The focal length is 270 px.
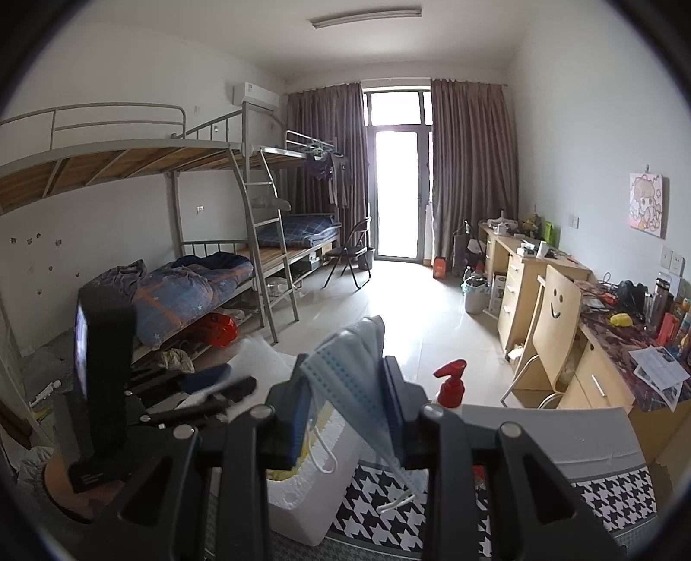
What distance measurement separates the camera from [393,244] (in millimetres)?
3852

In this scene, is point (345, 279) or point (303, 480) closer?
point (303, 480)

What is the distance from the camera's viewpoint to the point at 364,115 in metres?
3.106

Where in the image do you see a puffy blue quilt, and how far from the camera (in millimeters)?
(182,289), 1219 millimeters

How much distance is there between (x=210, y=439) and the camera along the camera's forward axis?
0.064 metres

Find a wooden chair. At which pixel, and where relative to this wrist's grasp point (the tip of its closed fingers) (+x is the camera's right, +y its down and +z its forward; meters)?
(557, 319), offset (0.862, 0.066, 0.694)

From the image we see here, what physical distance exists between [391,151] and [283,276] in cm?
235.4

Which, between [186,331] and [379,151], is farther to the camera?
[379,151]

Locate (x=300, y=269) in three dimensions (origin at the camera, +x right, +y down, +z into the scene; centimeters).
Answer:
(-54.8, -30.2, 317.7)

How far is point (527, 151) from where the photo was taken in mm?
2286

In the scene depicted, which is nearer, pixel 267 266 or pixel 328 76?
pixel 267 266

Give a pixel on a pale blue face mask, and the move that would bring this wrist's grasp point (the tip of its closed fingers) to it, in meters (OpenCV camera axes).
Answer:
(346, 371), offset (-0.001, -0.006, -0.028)

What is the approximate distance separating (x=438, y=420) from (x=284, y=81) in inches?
187.43

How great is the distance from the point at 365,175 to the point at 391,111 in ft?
3.614

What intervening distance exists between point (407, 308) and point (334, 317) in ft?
2.327

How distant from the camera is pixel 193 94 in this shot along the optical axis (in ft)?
6.083

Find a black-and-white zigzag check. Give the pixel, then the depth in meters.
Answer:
[389, 488], 0.290 meters

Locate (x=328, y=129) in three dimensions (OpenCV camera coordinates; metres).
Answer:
(-0.256, -2.398, 3.308)

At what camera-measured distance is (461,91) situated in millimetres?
2537

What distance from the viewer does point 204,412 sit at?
15.2cm

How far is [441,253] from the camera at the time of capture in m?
3.419
